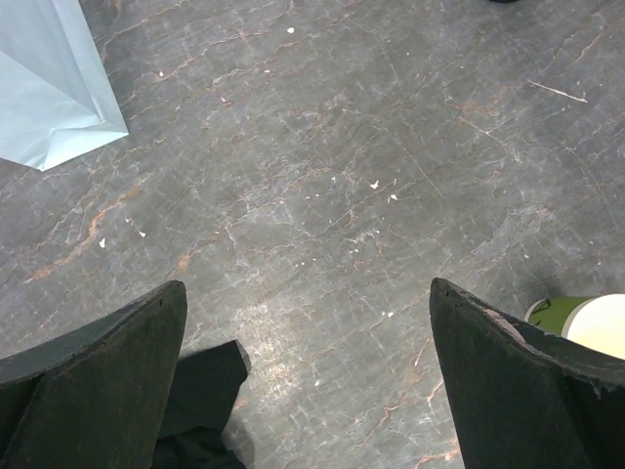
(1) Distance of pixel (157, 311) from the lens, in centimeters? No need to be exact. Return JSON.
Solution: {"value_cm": 12}
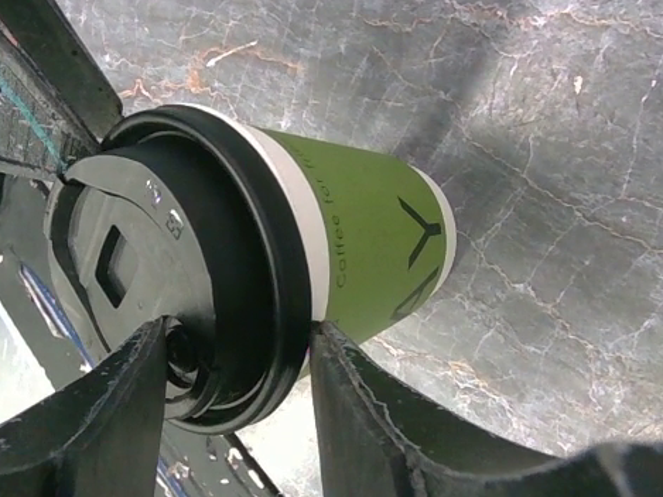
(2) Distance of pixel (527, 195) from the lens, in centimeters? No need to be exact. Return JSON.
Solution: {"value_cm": 22}
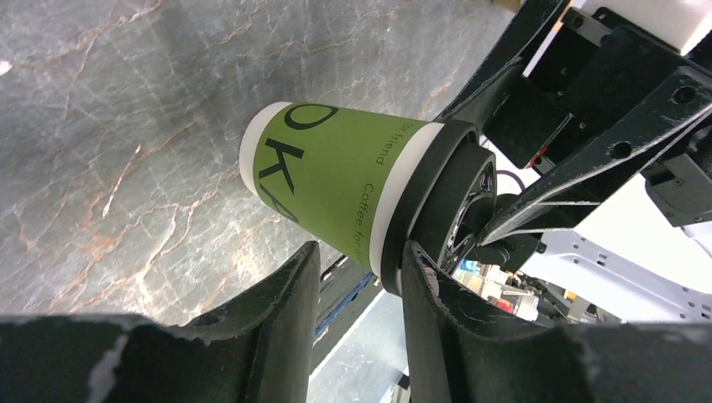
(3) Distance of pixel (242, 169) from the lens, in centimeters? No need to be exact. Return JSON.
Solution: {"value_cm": 20}
